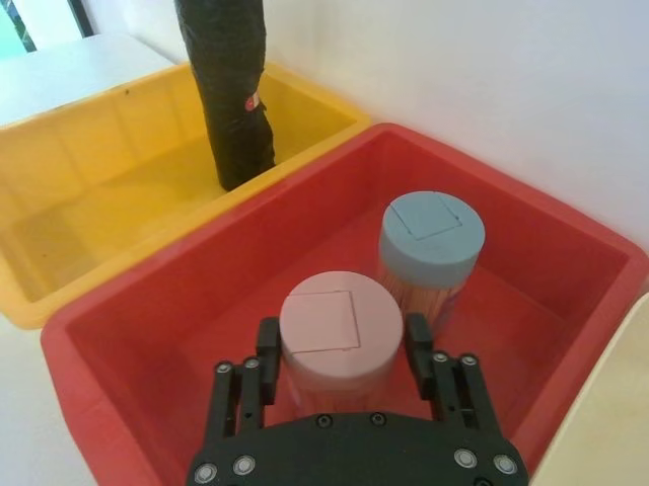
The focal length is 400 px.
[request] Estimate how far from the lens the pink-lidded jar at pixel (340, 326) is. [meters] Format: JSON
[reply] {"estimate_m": 0.16}
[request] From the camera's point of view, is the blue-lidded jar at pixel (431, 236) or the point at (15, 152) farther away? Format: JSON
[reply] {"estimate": "point at (15, 152)"}
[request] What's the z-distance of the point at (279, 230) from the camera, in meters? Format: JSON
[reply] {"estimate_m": 0.25}
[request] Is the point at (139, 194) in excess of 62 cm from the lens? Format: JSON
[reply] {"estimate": false}
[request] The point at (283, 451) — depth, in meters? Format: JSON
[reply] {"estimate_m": 0.10}
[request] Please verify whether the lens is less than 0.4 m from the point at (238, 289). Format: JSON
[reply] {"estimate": true}
